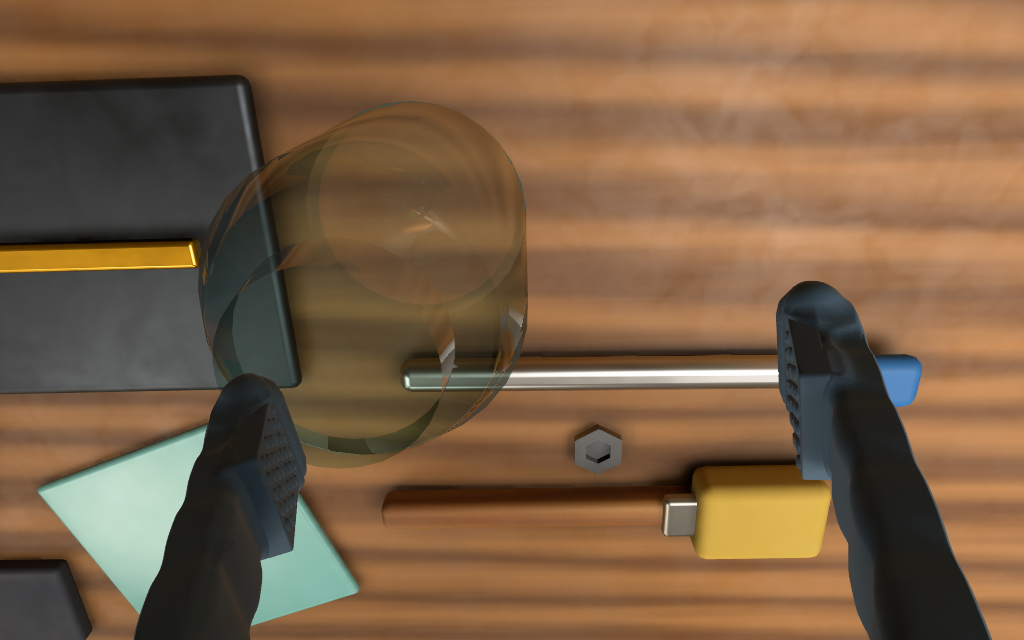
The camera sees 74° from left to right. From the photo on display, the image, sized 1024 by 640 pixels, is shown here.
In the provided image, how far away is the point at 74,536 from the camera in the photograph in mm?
460

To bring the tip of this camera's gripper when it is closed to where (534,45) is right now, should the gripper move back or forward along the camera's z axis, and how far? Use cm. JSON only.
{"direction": "forward", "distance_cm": 16.4}

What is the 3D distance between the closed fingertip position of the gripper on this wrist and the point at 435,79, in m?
0.225

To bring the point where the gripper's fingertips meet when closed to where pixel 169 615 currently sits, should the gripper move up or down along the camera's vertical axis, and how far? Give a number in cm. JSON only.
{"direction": "down", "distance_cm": 2.9}

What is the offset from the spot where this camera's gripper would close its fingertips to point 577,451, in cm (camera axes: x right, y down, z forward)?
(3.7, 6.7, 25.0)

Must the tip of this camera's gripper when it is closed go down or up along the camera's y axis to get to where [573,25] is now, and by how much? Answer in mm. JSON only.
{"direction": "up", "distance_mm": 163}

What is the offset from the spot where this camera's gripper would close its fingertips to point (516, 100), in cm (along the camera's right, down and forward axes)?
(-0.2, -13.0, 17.5)

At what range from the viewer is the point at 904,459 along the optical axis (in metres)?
0.107

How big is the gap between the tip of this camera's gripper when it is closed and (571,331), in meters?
0.229

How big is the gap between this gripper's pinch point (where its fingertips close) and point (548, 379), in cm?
22.0

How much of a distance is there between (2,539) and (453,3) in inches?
18.52

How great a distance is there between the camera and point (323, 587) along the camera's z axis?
47.4cm

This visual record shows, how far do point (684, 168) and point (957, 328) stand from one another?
194 mm

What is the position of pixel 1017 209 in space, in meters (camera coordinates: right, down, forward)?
(0.277, -0.060, 0.370)

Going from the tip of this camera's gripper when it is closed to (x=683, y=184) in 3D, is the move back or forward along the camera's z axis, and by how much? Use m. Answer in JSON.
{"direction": "forward", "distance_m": 0.191}

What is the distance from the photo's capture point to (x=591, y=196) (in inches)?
14.57

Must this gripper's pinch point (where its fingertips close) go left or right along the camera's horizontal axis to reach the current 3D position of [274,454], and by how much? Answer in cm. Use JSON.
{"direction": "left", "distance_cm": 5.8}

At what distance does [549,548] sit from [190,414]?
0.831ft

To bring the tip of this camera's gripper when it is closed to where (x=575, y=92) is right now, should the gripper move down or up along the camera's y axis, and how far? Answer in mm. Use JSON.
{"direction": "up", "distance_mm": 134}

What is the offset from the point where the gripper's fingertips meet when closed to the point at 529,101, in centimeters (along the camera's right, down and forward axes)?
(0.5, -13.0, 17.5)
